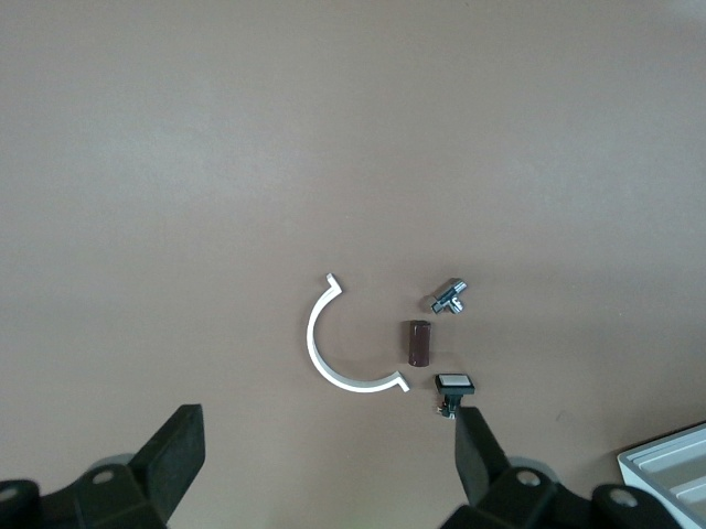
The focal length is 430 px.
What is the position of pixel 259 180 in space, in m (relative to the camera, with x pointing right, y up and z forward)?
(-0.130, 0.120, 0.576)

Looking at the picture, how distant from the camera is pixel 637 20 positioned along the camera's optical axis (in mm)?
568

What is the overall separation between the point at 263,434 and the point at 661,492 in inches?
21.71

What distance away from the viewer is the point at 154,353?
0.603 meters

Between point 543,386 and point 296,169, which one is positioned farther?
point 543,386

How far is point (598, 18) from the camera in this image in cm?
56.5

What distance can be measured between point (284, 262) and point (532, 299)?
359mm

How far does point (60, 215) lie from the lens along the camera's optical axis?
571 mm

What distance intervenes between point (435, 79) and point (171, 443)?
55.9 centimetres

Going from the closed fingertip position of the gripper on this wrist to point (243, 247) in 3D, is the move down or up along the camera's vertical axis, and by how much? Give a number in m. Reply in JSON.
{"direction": "up", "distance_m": 0.092}

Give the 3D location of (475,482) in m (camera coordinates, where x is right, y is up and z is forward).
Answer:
(0.035, -0.063, 0.126)

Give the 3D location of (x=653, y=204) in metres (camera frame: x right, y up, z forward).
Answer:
(0.425, 0.093, 0.606)

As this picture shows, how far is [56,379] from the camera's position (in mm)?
603

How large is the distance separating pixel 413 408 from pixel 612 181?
0.433 metres

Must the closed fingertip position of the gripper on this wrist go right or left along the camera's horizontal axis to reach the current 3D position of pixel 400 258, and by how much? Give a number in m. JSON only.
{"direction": "right", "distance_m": 0.073}

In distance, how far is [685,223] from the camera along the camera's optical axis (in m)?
0.612

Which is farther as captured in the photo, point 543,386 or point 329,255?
point 543,386

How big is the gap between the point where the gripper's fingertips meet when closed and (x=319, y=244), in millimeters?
440

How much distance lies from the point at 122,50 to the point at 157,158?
141 mm

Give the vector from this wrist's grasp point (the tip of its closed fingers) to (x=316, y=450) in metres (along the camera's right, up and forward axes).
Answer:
(-0.050, -0.208, 0.471)

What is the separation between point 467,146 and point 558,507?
1.778 feet

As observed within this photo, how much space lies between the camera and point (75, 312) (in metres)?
0.591

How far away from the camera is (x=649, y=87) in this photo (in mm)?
581

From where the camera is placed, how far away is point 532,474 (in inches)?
4.09
